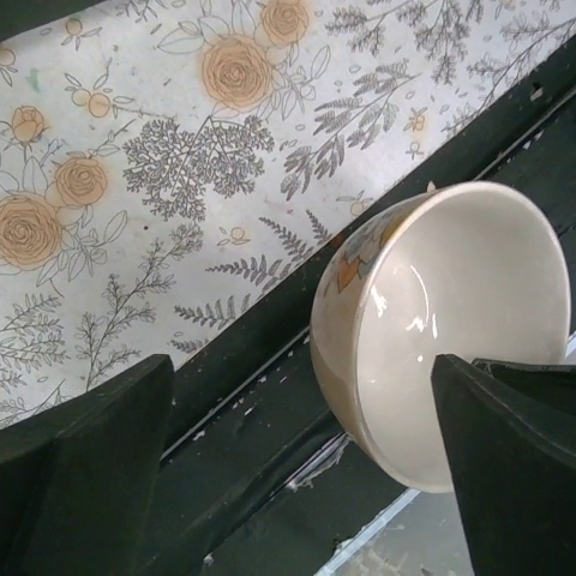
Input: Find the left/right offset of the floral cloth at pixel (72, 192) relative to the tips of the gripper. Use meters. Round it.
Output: Probably 0.13 meters left.
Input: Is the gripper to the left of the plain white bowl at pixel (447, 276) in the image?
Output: Yes
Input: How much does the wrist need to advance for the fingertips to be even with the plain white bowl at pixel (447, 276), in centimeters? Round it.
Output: 7 centimeters from the fingertips.
